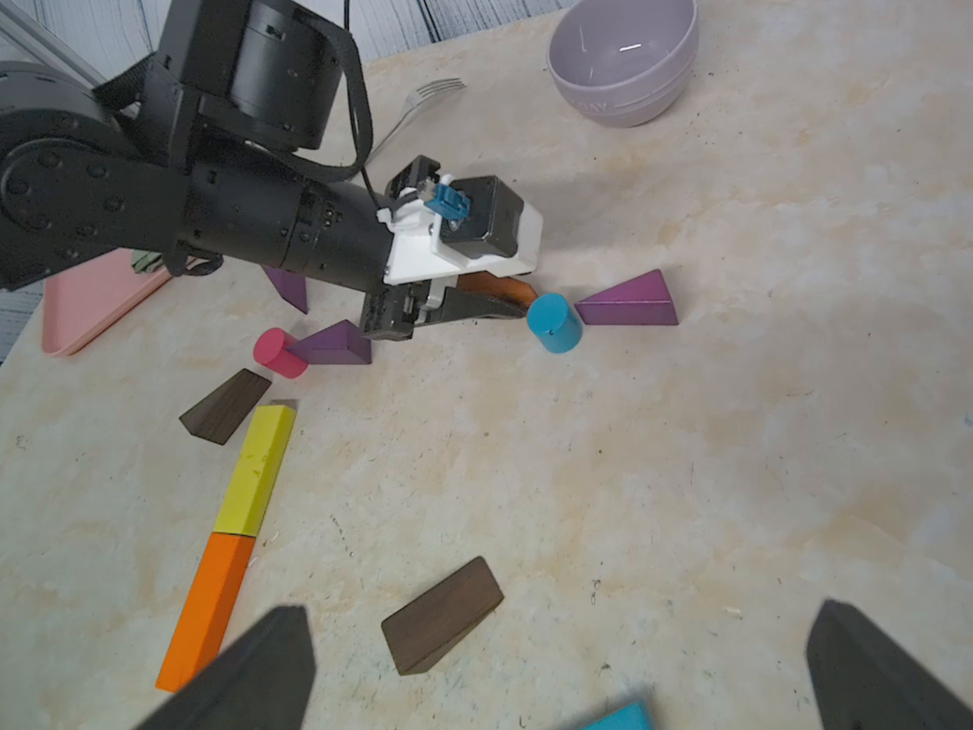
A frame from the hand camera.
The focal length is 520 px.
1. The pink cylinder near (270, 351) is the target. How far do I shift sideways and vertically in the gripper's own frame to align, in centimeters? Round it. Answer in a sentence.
To center the pink cylinder near (270, 351) on the tool axis, the gripper moves 23 centimeters left and 12 centimeters down.
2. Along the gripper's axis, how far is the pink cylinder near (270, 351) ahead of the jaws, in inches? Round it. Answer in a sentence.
Along the gripper's pointing direction, the pink cylinder near (270, 351) lies ahead of the fingertips by 11 inches.
